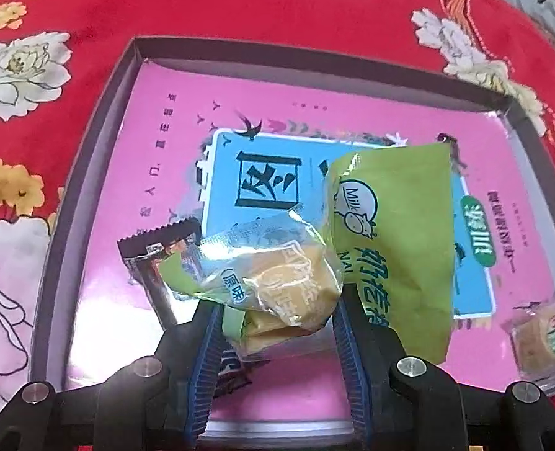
deeper object, the small round pastry packet near (546, 336) vs the yellow cake near (284, 279) - The small round pastry packet.
pixel (366, 48) depth estimate - 306 mm.
camera range to pixel (406, 23) - 344 mm.
depth to the green milk-snack bag near (390, 242) - 103 mm.
